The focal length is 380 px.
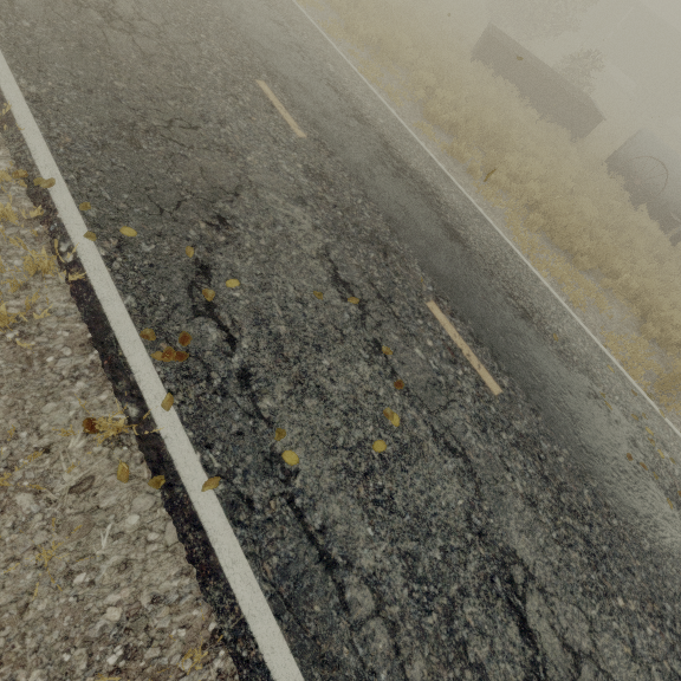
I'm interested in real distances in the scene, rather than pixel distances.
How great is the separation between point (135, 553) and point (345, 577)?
61.9 inches

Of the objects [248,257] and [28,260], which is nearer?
[28,260]

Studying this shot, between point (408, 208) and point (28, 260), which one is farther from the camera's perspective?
point (408, 208)

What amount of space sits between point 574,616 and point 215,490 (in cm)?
359

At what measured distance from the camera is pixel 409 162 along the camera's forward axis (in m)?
7.59

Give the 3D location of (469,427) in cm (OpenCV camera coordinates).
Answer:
(148, 100, 437)

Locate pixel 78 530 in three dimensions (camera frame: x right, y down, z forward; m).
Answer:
(-1.81, 1.31, 2.61)

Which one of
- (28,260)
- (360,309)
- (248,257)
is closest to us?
(28,260)

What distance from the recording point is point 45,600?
7.81ft

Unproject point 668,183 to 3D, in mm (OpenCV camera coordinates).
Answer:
(12214, -5840, 14142)

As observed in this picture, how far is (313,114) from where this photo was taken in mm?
6799

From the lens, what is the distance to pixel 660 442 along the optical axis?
20.0ft

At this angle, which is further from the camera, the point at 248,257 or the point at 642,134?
the point at 642,134

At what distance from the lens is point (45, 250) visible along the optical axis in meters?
3.52

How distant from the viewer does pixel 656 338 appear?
29.1ft

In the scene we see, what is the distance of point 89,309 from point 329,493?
2.69m

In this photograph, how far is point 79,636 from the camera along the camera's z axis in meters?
2.36

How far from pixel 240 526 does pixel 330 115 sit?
23.2 feet

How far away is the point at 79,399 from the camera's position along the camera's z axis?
9.39 feet

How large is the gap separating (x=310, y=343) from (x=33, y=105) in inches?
163

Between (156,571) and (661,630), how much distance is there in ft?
16.5

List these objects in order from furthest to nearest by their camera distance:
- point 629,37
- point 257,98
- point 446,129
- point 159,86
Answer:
point 629,37 → point 446,129 → point 257,98 → point 159,86
